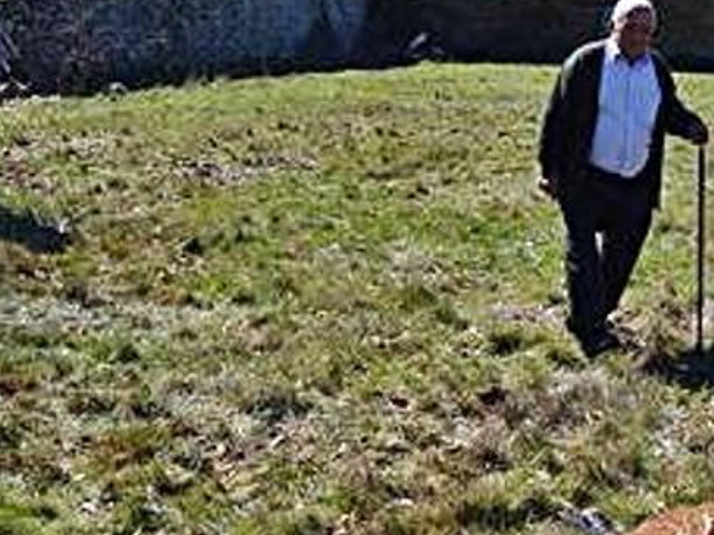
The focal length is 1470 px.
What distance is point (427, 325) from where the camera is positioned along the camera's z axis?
8788 millimetres

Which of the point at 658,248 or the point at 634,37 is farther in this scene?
the point at 658,248

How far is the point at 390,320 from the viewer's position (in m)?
8.83

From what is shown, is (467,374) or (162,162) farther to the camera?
(162,162)

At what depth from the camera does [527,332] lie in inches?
340

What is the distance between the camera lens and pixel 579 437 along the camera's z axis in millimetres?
6728

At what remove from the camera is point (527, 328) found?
8717 mm

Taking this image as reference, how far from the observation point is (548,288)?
984cm

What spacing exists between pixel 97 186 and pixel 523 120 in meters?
8.85

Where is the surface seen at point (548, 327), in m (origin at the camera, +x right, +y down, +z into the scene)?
(1.15, 0.36, 8.78)

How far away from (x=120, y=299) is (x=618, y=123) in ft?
10.6

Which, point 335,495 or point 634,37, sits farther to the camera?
point 634,37

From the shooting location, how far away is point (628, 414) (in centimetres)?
703

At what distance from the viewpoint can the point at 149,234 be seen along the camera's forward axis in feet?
36.4

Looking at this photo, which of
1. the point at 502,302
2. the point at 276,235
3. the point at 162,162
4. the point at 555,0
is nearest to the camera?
the point at 502,302

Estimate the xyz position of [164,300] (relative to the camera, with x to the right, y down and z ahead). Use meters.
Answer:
(-1.18, 0.21, 9.16)

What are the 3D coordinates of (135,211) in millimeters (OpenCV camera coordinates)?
(-1763, -446, 12005)

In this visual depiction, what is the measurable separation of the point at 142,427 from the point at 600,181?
9.97ft

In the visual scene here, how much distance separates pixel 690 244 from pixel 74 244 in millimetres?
4677

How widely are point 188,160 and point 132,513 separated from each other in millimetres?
9173

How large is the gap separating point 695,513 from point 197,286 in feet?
16.9

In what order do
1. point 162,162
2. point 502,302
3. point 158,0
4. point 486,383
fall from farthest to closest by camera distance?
point 158,0
point 162,162
point 502,302
point 486,383

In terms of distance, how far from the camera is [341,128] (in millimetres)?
17782
